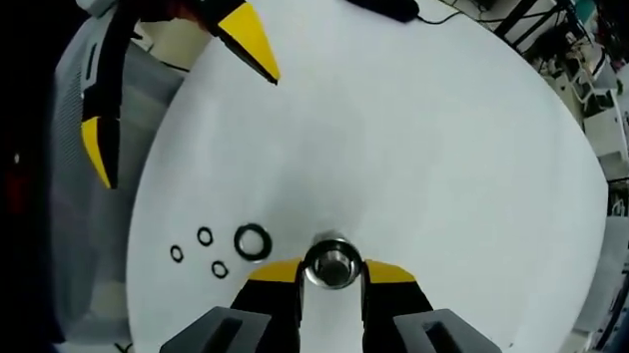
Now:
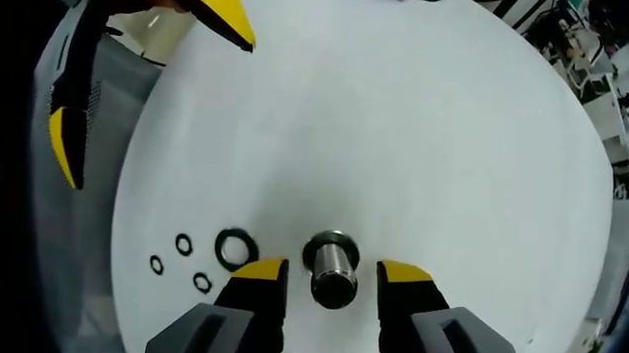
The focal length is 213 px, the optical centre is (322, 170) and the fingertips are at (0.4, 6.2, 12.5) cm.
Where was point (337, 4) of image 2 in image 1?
[347, 26]
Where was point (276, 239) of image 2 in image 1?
[286, 234]
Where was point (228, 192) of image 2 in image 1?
[246, 193]
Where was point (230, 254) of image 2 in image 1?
[247, 245]
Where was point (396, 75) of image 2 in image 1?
[396, 98]
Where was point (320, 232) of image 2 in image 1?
[326, 236]
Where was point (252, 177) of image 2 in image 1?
[267, 182]
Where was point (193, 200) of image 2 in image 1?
[215, 199]
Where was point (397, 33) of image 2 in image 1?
[400, 58]
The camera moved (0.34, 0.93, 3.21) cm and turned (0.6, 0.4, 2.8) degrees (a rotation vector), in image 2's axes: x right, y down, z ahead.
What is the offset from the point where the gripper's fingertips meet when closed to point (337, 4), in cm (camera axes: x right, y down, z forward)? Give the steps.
In image 1: (347, 26)
Lens distortion: too large to triangulate
Depth by eye ~ 17.2 cm
Right of the camera ~ 1.6 cm
Down from the camera ~ -17.4 cm
From the fingertips = (right, down, depth) - fingertips = (1.6, -17.4, 17.2) - (0.4, 6.2, 12.5) = (1.2, -23.6, 4.7) cm
Is that point where the fingertips would close? no
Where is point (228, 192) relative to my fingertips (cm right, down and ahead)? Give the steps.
In image 1: (246, 193)
Lens distortion: too large to triangulate
Depth by eye ~ 14.5 cm
Right of the camera ~ -7.0 cm
Down from the camera ~ 1.7 cm
From the fingertips = (right, down, depth) - fingertips = (-7.0, 1.7, 14.5) - (0.4, 6.2, 12.5) = (-7.4, -4.5, 2.0) cm
Is that point where the fingertips would close? no
